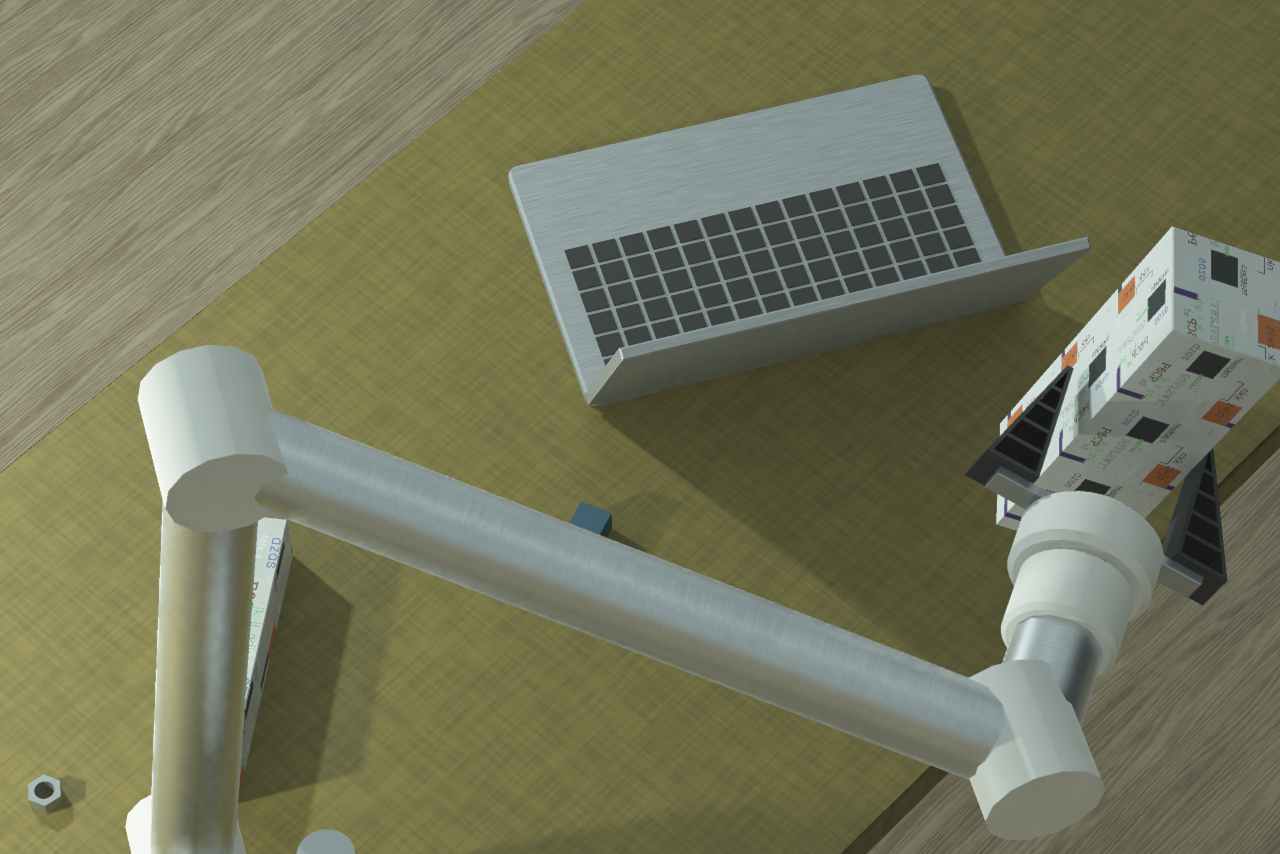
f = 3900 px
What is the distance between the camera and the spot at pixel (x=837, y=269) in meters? 2.59 metres.
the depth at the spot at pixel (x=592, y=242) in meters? 2.60 metres.
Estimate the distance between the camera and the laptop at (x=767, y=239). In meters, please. 2.60 metres.
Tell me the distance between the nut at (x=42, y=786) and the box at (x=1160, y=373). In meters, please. 0.75 metres.
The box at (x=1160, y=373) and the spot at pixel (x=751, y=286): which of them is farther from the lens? The spot at pixel (x=751, y=286).
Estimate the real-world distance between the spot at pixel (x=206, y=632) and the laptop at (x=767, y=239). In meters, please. 0.71 metres.
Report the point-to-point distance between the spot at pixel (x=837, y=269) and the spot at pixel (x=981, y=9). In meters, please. 0.26 metres.
